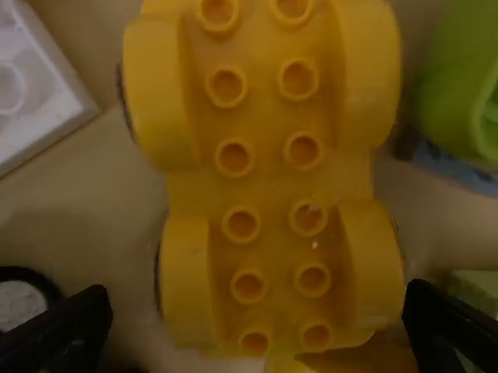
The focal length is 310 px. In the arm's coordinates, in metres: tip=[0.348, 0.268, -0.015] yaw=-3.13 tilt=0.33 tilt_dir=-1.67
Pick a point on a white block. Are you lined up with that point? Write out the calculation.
White block: pixel (31, 85)
Where the gripper would land: (257, 299)
Error right in the image: about -0.059 m
Error up in the image: about 0.064 m
Image right, in the arm's axes = (cos(yaw), sin(yaw)) = (cos(-3.13), sin(-3.13)) = (-1.000, -0.012)
Image up, in the arm's axes = (-sin(yaw), cos(yaw)) = (0.012, -1.000)
Move = error right * image right + error up * image up = -0.059 * (-1.000, -0.012) + 0.064 * (0.012, -1.000) = (0.060, -0.063) m
Target = tip + move = (0.348, 0.268) + (0.060, -0.063) = (0.408, 0.205) m
Distance to move = sqrt(0.060^2 + (-0.063)^2) = 0.087 m
Lined up (within 0.02 m)? 0.087 >= 0.02, so no
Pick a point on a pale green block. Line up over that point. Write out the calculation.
Pale green block: pixel (476, 289)
Where the gripper would land: (257, 299)
Error right in the image: about 0.065 m
Error up in the image: about 0.004 m
Image right, in the arm's axes = (cos(yaw), sin(yaw)) = (cos(-3.13), sin(-3.13)) = (-1.000, -0.012)
Image up, in the arm's axes = (-sin(yaw), cos(yaw)) = (0.012, -1.000)
Move = error right * image right + error up * image up = 0.065 * (-1.000, -0.012) + 0.004 * (0.012, -1.000) = (-0.065, -0.005) m
Target = tip + move = (0.348, 0.268) + (-0.065, -0.005) = (0.283, 0.263) m
Distance to move = sqrt((-0.065)^2 + (-0.005)^2) = 0.065 m
Lined up to begin with (within 0.02 m)? 0.065 >= 0.02, so no
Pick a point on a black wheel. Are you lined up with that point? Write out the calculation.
Black wheel: pixel (22, 300)
Where the gripper would land: (257, 299)
Error right in the image: about -0.070 m
Error up in the image: about 0.003 m
Image right, in the arm's axes = (cos(yaw), sin(yaw)) = (cos(-3.13), sin(-3.13)) = (-1.000, -0.012)
Image up, in the arm's axes = (-sin(yaw), cos(yaw)) = (0.012, -1.000)
Move = error right * image right + error up * image up = -0.070 * (-1.000, -0.012) + 0.003 * (0.012, -1.000) = (0.070, -0.002) m
Target = tip + move = (0.348, 0.268) + (0.070, -0.002) = (0.418, 0.266) m
Distance to move = sqrt(0.070^2 + (-0.002)^2) = 0.070 m
Lined up (within 0.02 m)? 0.070 >= 0.02, so no
